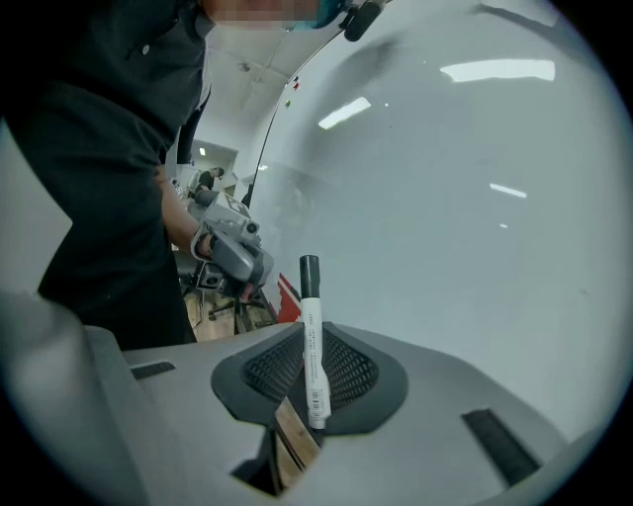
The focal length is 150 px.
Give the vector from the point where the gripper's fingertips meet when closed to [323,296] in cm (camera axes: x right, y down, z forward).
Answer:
(1.7, 1.2, 9.7)

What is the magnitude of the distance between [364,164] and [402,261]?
12.0 centimetres

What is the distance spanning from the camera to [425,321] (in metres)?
0.10

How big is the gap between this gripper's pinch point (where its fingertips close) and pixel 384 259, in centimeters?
9.1

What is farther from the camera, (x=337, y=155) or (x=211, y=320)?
(x=211, y=320)

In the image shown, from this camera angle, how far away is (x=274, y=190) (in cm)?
39.5

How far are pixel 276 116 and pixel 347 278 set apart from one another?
742mm

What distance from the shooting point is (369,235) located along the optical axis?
0.15 m

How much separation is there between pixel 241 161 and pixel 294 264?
3457 millimetres

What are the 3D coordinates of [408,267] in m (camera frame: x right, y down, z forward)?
(0.081, 0.015, 0.118)

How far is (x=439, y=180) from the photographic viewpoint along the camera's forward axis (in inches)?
3.80

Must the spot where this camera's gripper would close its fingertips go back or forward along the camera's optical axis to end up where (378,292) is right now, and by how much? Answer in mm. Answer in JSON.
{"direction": "forward", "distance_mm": 34}

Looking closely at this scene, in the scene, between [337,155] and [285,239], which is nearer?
[337,155]

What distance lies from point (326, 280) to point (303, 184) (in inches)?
7.26

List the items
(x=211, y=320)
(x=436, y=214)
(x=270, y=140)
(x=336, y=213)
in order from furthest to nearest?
(x=211, y=320), (x=270, y=140), (x=336, y=213), (x=436, y=214)

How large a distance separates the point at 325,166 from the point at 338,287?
7.22 inches

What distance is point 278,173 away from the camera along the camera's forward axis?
0.38 meters

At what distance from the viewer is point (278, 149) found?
413 millimetres

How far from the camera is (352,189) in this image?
0.17 meters

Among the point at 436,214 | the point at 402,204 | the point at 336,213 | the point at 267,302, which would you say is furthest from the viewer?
the point at 267,302

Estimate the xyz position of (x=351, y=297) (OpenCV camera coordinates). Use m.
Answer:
(0.040, 0.055, 0.166)

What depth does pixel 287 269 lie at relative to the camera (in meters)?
0.29

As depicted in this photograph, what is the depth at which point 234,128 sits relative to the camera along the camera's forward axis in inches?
90.64

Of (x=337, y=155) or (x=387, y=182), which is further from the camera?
(x=337, y=155)

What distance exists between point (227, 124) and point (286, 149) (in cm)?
337.4

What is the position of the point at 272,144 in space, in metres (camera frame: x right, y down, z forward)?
(-0.166, -0.396, 0.477)

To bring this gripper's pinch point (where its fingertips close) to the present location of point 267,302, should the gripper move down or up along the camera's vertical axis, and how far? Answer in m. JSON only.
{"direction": "down", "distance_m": 0.084}
